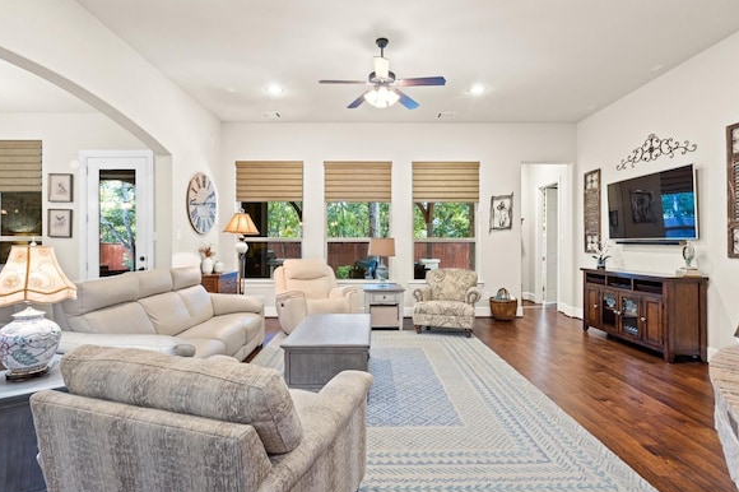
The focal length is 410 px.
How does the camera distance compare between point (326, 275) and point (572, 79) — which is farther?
point (326, 275)

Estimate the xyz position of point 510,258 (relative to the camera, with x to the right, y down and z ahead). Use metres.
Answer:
(2.22, 0.19, 6.36)

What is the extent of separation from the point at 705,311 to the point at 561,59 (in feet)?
9.40

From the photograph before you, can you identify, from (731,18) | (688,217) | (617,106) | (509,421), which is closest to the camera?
(509,421)

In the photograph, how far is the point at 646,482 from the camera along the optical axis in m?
2.02

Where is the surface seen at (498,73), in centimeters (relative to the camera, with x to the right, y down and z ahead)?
(142, -190, 441)

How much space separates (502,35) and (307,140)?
3470 mm

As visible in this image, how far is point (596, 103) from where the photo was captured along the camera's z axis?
17.7 ft

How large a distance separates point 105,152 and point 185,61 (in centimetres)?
215

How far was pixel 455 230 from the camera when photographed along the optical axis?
655 centimetres

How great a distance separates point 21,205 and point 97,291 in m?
4.15

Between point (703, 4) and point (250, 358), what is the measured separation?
4952mm

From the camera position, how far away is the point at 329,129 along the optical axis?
6269 millimetres

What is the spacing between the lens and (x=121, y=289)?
311cm

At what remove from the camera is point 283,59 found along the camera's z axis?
4.08 metres

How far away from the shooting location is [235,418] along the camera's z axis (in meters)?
1.11

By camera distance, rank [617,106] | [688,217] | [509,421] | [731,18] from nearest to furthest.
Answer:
[509,421] → [731,18] → [688,217] → [617,106]

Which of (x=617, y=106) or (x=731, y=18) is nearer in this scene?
(x=731, y=18)

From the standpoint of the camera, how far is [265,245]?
21.3 feet

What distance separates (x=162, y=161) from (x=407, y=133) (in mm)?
3465

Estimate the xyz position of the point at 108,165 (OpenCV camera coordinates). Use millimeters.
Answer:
(-3476, -1083, 5423)

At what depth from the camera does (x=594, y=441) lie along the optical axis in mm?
2411

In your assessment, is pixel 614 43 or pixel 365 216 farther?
pixel 365 216
